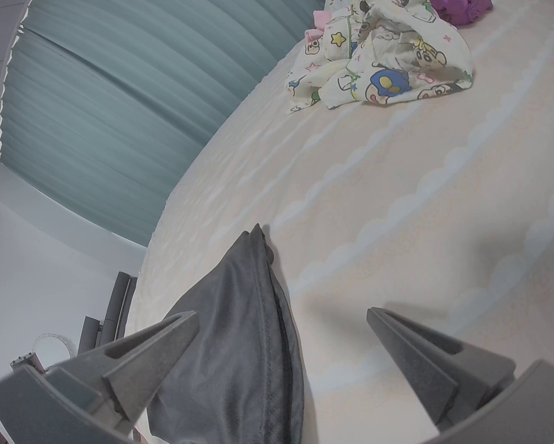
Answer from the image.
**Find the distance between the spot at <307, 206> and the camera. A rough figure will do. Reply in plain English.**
Judging by eye, the spot at <307, 206> is 19 cm from the camera.

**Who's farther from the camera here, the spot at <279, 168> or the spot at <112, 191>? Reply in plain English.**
Of the spot at <279, 168> and the spot at <112, 191>, the one sitting further away is the spot at <112, 191>.

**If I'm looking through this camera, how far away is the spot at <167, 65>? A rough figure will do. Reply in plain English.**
From the viewpoint of this photo, the spot at <167, 65> is 98 cm away.

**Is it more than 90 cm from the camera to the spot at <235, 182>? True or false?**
false

